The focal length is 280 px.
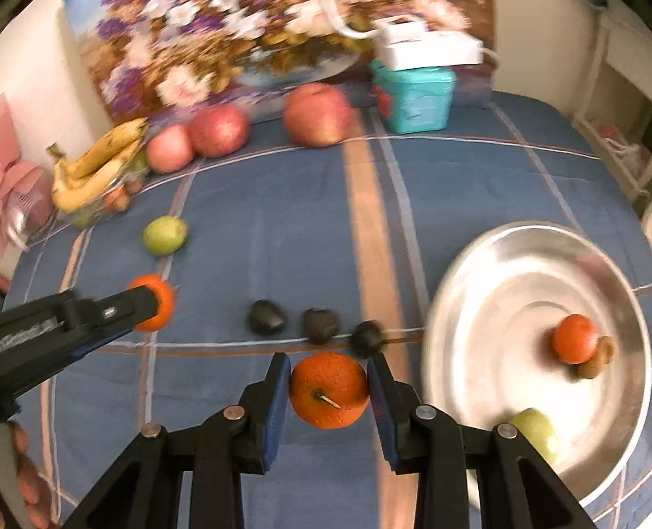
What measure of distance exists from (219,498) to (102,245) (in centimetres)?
39.3

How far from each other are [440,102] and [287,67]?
19.4 cm

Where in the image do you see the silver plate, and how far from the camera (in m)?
[498, 267], 0.192 m

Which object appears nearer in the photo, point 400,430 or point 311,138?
point 400,430

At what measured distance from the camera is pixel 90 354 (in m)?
0.218

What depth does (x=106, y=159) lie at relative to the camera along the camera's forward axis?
28.4cm

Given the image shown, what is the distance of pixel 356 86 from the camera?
1.037 ft

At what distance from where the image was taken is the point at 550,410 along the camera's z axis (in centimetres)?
14.0

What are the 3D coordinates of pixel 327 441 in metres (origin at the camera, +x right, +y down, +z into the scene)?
(0.001, 0.119, 0.161)

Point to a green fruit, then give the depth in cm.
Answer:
(535,430), 11.2 cm

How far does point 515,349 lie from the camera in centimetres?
17.0

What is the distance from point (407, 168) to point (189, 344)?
26.2 cm

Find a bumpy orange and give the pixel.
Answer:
(329, 389)

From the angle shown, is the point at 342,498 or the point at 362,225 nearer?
the point at 342,498

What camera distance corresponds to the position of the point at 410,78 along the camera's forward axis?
0.231 m

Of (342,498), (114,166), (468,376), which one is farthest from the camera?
(114,166)

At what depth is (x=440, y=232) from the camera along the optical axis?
0.720 ft

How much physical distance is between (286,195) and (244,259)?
76mm

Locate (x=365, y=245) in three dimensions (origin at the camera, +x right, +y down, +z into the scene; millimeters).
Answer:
(32, -15, 224)

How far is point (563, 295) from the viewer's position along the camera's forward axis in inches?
7.00

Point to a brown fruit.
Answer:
[597, 357]
